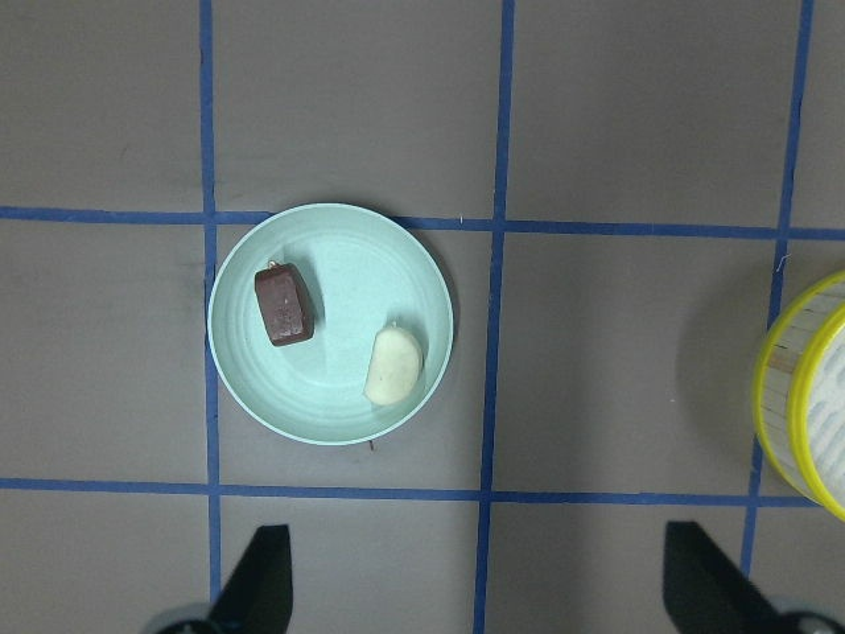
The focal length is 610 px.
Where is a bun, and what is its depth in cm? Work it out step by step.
Pixel: (284, 303)
Edge pixels: (274, 262), (293, 342)
Apparent span = sqrt((293 - 274)^2 + (342 - 262)^2) = 82 px
Real span: about 6.4 cm
Distance = focal length * real span / apparent span = 610 * 6.4 / 82 = 47.6 cm
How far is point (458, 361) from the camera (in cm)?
52.9
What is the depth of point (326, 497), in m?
0.54
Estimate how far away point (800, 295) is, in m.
0.52
